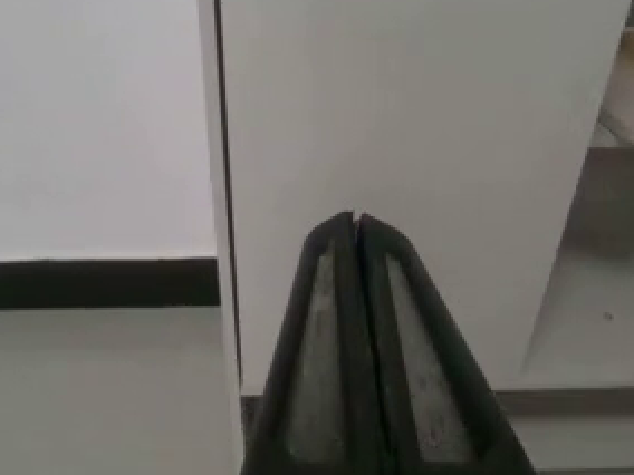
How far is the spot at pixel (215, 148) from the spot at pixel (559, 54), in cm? 20.8
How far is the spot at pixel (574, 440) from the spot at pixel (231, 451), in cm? 33.7
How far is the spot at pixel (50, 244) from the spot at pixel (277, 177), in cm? 43.1
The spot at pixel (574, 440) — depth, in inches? 28.3
